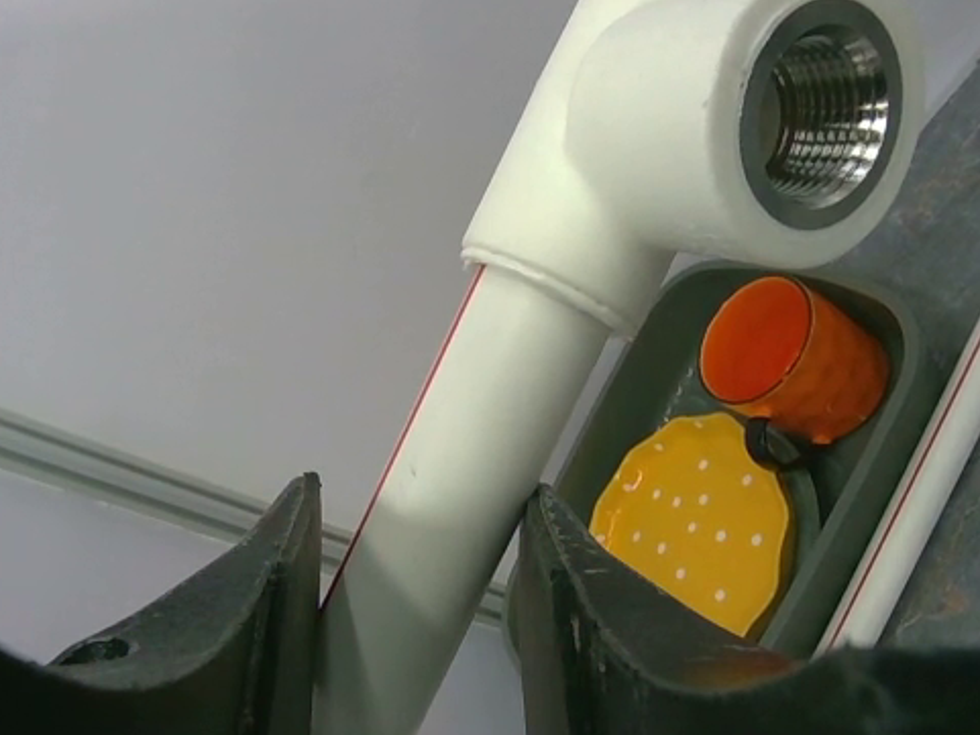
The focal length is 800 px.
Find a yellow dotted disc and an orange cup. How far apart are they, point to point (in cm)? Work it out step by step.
Yellow dotted disc: at (691, 512), depth ≈ 56.9 cm
Orange cup: at (785, 359), depth ≈ 47.9 cm
Offset in the image plane ≈ 10.8 cm
Depth offset = 56.9 − 47.9 = 9.0 cm
Total distance = √(offset in the image plane² + depth offset²) = √(10.8² + 9.0²) = 14.1 cm
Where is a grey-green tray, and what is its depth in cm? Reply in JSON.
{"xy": [655, 387], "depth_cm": 64.8}
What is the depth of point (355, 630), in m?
0.130
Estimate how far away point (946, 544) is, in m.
0.437
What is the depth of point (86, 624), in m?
0.524
